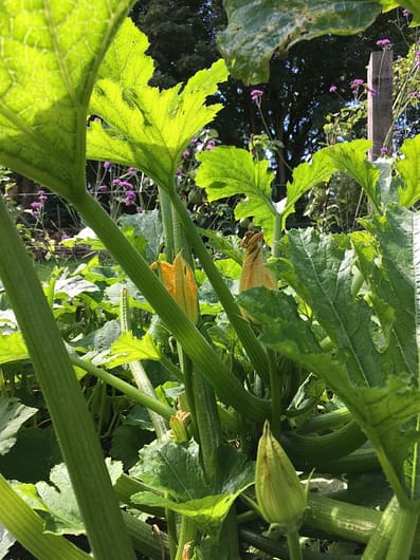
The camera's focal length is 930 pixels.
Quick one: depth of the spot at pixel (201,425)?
1.108 m
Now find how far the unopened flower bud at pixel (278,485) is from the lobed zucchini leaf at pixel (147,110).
0.476 m
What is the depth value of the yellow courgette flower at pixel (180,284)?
1.099 m
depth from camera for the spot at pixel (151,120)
1.121 m
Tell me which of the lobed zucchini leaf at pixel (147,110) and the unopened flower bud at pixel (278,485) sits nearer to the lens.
The unopened flower bud
